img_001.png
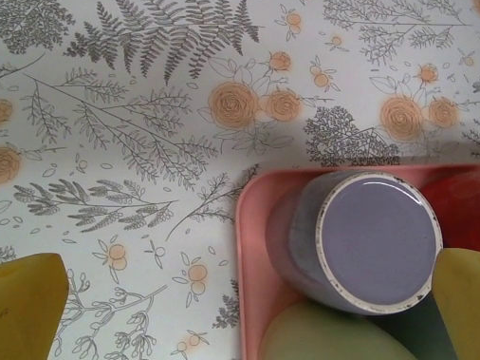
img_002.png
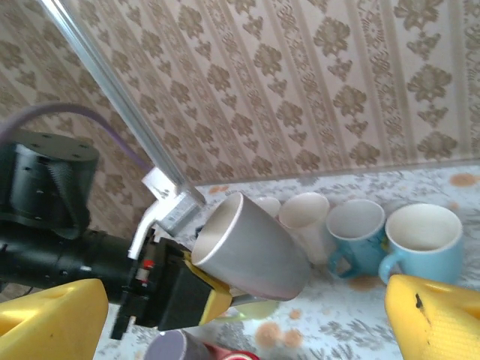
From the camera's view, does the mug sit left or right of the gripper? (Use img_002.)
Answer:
Right.
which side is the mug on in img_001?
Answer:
Right.
